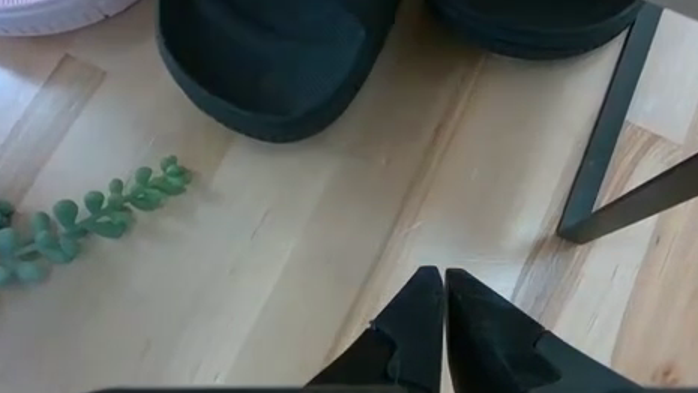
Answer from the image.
distance from the point at (102, 318) to the shelf leg seen at (598, 153): 21 cm
the point at (260, 176)–the point at (126, 324) distance: 8 cm
sensor-to-point at (204, 153) distance: 21 cm
